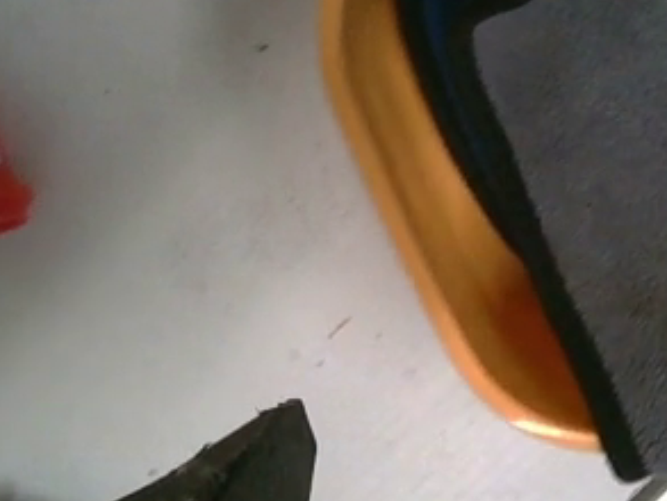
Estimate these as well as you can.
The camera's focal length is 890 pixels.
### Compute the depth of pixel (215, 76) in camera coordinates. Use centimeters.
around 28.4 centimeters

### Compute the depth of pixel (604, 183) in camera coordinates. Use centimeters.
around 24.7 centimeters

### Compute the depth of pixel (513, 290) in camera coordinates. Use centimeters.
around 27.3 centimeters

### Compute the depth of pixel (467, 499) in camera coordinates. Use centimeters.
around 30.5 centimeters

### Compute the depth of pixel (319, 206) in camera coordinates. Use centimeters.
around 28.9 centimeters

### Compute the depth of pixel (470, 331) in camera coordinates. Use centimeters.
around 23.3 centimeters

